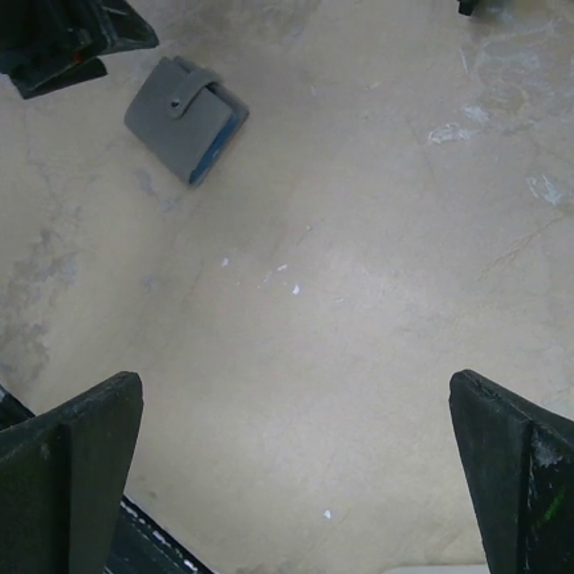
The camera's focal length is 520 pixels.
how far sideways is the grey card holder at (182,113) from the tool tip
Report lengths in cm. left: 10
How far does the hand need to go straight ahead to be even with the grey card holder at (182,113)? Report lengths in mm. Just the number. 330
